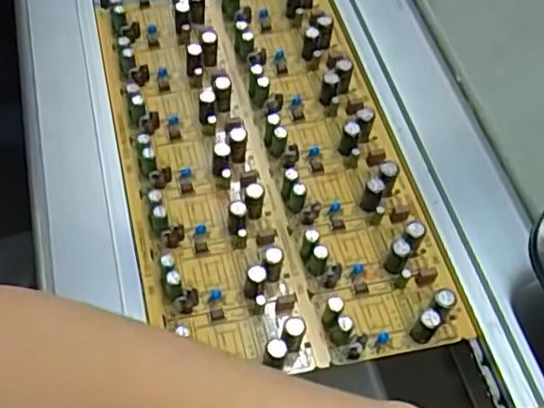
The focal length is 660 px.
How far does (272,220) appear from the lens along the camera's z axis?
0.347 m

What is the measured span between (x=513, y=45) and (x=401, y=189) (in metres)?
0.124

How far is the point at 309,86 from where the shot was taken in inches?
15.71

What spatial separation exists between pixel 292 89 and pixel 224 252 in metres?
0.118

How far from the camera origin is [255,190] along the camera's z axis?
333 mm

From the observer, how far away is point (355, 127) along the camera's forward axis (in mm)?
359

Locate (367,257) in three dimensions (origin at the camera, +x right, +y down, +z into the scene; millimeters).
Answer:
(47, 27, 335)

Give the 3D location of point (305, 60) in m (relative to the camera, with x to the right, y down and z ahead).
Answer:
(0.019, -0.085, 0.410)

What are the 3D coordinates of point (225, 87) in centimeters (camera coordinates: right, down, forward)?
(-2.7, -6.4, 37.7)

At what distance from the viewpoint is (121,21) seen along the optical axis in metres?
0.410

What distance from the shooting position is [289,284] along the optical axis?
1.064 feet

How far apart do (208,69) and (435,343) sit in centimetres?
20.2

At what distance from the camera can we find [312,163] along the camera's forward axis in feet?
1.199

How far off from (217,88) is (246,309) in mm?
130

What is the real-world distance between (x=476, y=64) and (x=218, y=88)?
152 millimetres

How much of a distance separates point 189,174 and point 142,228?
0.134 feet

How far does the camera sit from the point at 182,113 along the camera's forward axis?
1.251 feet

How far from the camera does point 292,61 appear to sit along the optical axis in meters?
0.413
